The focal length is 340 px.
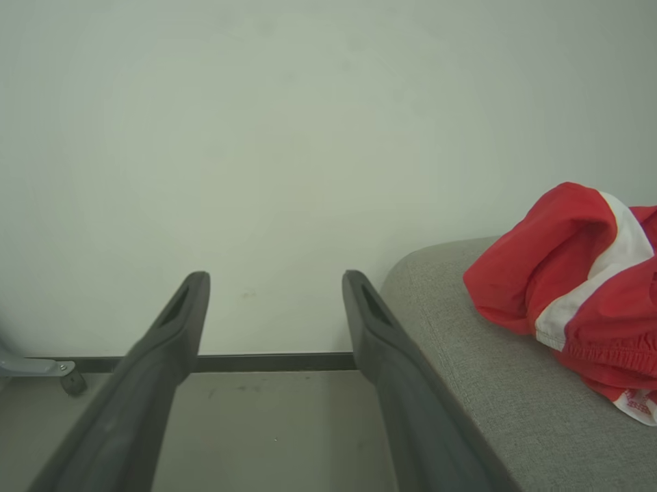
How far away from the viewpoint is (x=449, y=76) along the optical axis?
46.3 cm

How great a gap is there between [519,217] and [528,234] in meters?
0.321

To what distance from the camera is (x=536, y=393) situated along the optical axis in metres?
0.274

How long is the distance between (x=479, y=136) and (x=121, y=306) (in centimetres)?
71.6

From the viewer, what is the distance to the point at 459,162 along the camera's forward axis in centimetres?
52.1

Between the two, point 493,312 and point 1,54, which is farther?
point 1,54

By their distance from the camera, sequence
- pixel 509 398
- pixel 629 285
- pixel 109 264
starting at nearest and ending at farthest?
pixel 629 285 < pixel 509 398 < pixel 109 264

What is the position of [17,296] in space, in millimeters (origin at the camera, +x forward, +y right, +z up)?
(624, -663, -109)

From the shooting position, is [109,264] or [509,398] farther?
[109,264]

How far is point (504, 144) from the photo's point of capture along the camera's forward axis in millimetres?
508

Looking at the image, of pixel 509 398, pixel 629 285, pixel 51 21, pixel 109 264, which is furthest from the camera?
pixel 109 264

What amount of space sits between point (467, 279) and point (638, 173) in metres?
0.402

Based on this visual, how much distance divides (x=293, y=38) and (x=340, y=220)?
0.274 meters

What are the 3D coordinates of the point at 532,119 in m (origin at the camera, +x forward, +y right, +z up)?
(0.491, 0.282, 0.175)

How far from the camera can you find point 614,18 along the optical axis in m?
0.429

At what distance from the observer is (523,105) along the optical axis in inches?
18.99

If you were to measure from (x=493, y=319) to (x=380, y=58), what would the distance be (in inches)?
13.82

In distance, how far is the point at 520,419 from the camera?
260 millimetres

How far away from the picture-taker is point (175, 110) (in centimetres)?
47.1

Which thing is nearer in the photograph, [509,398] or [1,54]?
[509,398]

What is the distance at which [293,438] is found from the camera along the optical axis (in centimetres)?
58.9

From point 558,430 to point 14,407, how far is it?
96.5 cm

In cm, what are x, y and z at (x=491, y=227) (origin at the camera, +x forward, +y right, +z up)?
(57.1, 26.1, 3.0)
